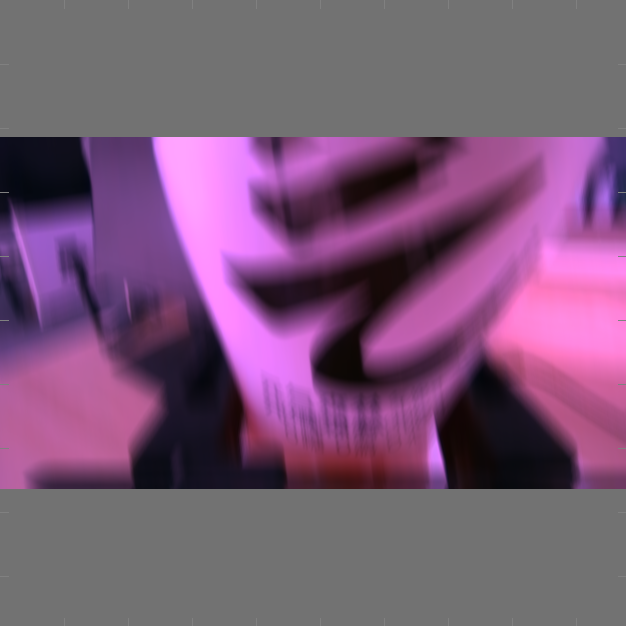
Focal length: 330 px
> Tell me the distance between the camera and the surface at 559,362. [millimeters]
about 432 mm
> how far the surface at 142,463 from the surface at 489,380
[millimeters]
about 85 mm
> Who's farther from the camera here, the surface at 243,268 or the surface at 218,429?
the surface at 218,429
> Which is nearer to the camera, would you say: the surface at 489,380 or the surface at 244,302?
the surface at 244,302
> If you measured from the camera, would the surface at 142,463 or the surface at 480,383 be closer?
the surface at 142,463
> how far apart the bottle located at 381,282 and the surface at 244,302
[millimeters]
about 23 mm
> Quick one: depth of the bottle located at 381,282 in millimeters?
about 49 mm
